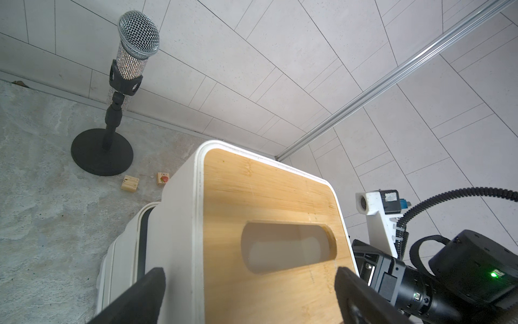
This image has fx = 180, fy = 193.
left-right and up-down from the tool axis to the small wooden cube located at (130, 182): left 28.0 centimeters / down 12.5 centimeters
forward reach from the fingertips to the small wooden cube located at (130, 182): 30.0 centimeters
